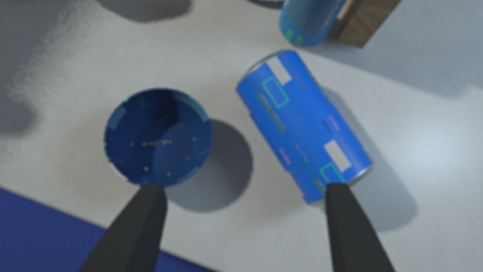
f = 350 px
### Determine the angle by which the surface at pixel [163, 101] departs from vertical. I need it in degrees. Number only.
25

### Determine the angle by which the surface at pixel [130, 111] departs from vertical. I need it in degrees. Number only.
23

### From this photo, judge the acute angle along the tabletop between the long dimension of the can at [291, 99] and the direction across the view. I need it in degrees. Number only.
58

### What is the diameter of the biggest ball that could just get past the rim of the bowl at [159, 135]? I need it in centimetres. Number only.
7.9

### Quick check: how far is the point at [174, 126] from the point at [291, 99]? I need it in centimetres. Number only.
11.1

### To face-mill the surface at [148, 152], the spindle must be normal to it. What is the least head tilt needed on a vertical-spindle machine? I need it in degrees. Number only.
0

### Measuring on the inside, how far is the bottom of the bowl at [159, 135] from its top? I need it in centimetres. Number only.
3.1

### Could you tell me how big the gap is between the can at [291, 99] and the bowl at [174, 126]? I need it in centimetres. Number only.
3.1

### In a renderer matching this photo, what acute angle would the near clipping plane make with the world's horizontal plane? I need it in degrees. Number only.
16

